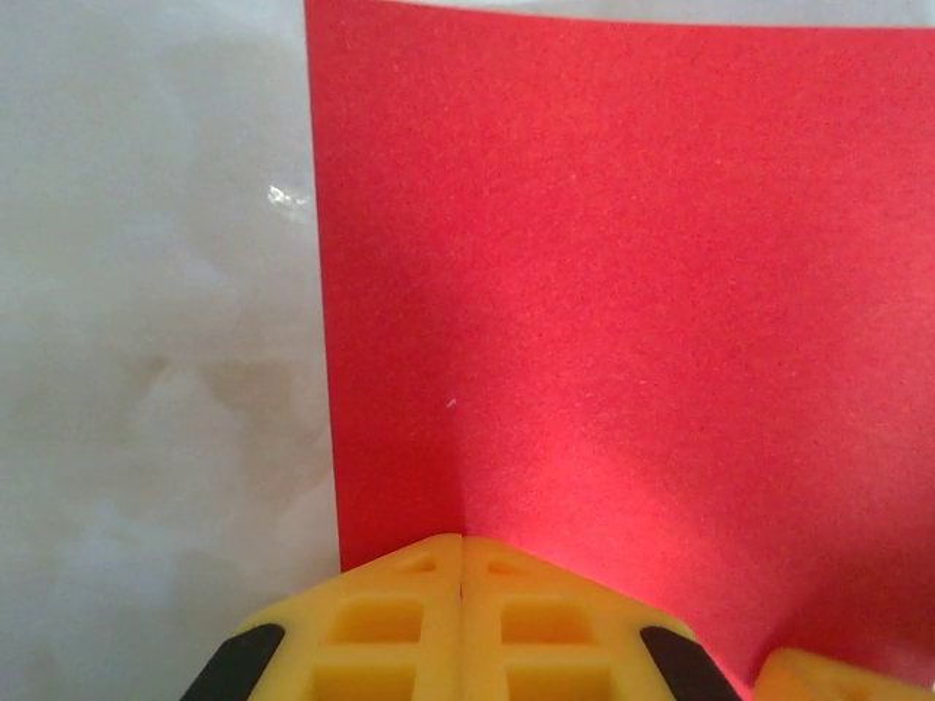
How far sideways must you move the gripper to be aligned with the red sheet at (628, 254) in inches? A rough figure will do. Number only. Count left as positive.
Answer:
-1
Vertically, in the tool's frame, how far is it from the tool tip's line to the red sheet in inches? A rough figure will do. Number only. Use signs: + is up.
Answer:
+2
